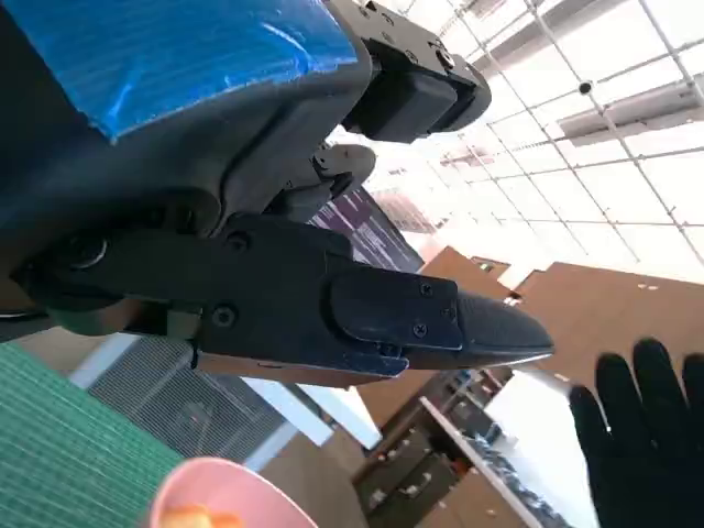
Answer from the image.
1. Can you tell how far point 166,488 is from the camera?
Roughly 9.0 inches
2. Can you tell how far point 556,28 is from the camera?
Roughly 113.6 inches
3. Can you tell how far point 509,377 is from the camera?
Roughly 130.2 inches
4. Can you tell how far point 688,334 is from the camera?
Roughly 90.4 inches
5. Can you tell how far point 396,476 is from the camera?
Roughly 115.2 inches
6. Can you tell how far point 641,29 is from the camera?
Roughly 99.2 inches
